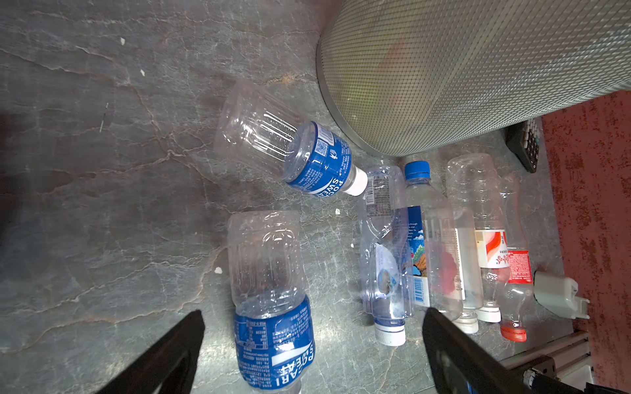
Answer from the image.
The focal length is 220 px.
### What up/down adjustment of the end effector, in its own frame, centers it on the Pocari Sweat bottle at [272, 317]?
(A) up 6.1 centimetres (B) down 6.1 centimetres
B

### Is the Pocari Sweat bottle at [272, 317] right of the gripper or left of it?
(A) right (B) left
B

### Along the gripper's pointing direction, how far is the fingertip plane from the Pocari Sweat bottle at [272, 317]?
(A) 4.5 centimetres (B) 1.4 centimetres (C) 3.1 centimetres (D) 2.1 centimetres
A

